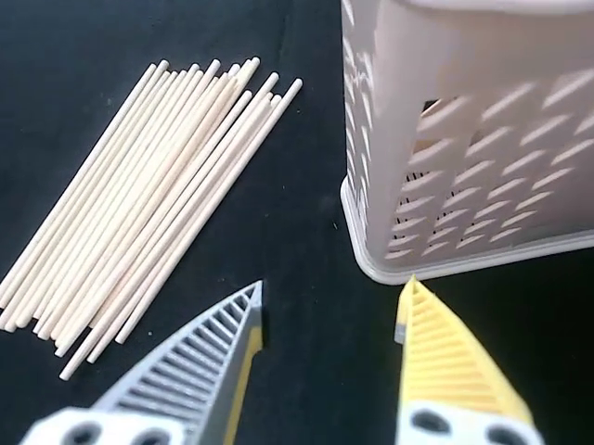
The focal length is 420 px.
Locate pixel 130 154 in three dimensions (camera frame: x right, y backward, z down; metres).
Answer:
(-0.102, -0.274, -0.041)

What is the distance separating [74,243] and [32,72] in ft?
0.52

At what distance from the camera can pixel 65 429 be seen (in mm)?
72

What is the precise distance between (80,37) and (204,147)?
0.16 m

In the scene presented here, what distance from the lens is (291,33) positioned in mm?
306

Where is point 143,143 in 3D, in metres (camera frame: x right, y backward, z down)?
(-0.094, -0.276, -0.049)

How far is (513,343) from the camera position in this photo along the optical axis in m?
0.20

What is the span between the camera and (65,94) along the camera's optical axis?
1.008ft

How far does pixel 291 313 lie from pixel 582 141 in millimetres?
144

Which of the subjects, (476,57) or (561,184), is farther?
(561,184)

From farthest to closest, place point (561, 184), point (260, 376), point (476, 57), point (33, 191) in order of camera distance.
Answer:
point (33, 191) > point (260, 376) > point (561, 184) > point (476, 57)

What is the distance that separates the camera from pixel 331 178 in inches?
9.78

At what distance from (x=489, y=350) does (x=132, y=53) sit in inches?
12.03

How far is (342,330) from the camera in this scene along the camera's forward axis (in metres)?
0.21

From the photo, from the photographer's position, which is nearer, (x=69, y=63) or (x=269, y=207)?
(x=269, y=207)

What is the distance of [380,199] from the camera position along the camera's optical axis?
0.15 metres

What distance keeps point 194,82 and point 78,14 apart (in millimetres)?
136

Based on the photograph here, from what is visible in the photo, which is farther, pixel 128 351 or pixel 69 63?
pixel 69 63

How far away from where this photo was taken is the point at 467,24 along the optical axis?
87mm

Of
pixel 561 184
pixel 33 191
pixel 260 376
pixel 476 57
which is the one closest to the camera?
pixel 476 57

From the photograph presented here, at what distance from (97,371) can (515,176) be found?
0.21 m

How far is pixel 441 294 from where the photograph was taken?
0.21 metres

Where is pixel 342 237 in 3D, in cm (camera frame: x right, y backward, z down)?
(3.0, -23.1, 1.1)
